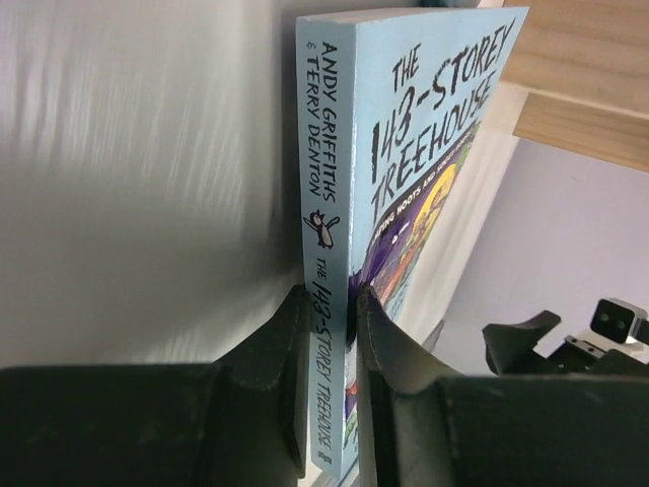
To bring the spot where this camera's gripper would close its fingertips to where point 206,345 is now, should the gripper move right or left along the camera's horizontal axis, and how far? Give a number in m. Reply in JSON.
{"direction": "left", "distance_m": 0.040}

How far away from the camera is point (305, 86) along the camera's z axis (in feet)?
0.30

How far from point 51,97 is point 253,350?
0.06 meters

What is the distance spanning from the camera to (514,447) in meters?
0.03

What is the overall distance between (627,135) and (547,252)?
300 millimetres

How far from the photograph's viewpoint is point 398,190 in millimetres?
142

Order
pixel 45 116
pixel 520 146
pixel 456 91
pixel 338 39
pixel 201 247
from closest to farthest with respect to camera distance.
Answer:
pixel 45 116 → pixel 338 39 → pixel 201 247 → pixel 456 91 → pixel 520 146

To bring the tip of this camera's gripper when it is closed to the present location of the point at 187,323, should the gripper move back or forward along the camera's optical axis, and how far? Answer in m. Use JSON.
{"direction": "back", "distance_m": 0.037}

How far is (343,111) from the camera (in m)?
0.09

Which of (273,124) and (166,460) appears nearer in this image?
(166,460)

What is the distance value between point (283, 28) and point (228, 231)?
54 mm

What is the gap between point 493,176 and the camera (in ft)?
2.10

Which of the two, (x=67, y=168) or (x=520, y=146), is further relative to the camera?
(x=520, y=146)

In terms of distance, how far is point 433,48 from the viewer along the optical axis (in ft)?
0.38

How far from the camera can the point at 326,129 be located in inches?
3.82

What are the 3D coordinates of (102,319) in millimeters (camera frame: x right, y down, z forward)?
(-50, 16, 86)

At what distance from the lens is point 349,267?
121 millimetres

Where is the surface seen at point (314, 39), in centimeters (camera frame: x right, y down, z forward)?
(-0.3, -4.4, 8.5)

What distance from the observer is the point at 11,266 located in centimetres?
6.5

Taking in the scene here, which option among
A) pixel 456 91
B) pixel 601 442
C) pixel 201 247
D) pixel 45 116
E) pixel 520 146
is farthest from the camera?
pixel 520 146

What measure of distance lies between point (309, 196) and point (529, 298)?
838 millimetres

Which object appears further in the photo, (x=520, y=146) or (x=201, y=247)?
(x=520, y=146)

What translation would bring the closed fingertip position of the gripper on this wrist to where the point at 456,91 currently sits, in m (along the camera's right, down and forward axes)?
(0.049, -0.079, 0.006)

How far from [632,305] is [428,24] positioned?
463 mm

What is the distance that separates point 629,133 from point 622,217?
9.69 inches

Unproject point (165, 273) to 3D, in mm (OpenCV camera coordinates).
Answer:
(-40, 7, 97)

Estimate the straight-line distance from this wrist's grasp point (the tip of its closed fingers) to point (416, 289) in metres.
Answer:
0.30
